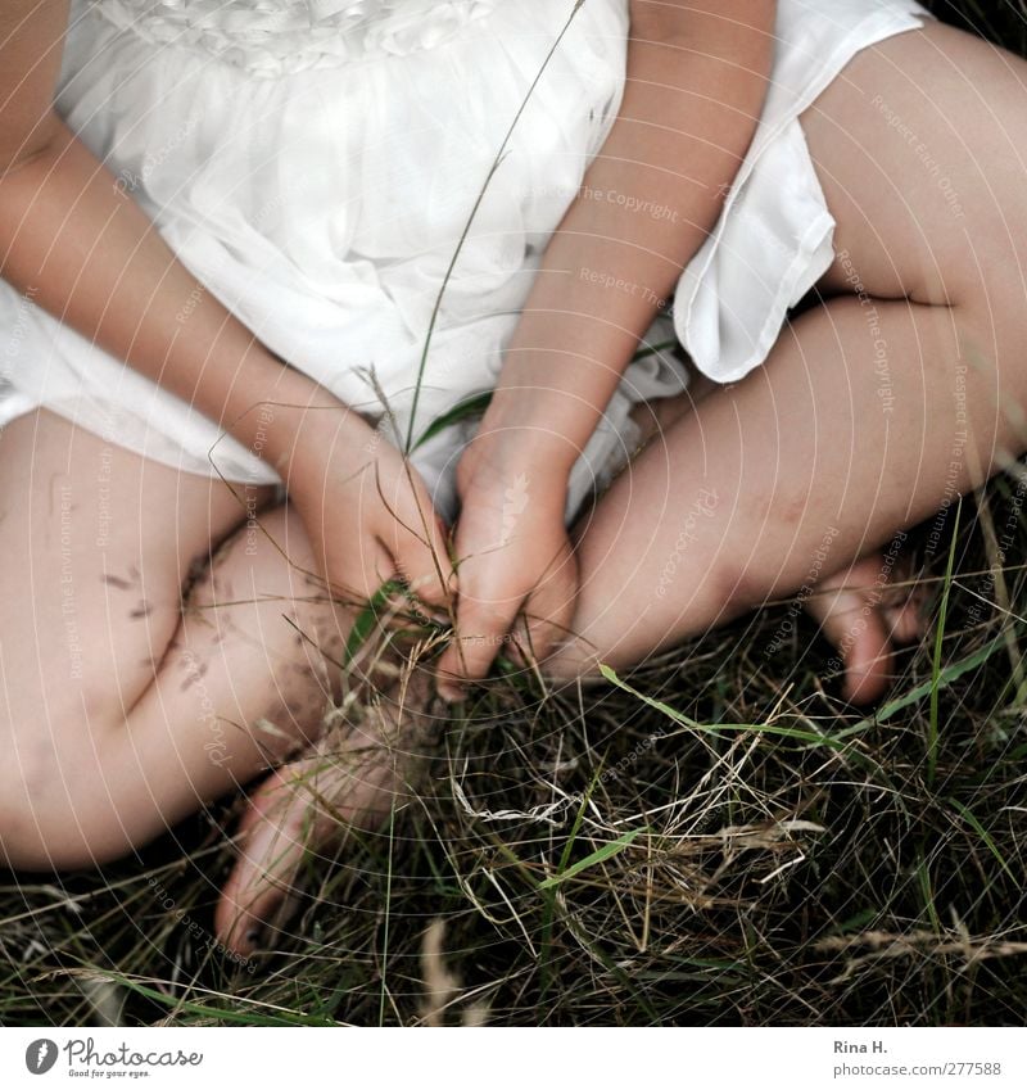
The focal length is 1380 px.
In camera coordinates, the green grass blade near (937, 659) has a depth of 61.5 cm.
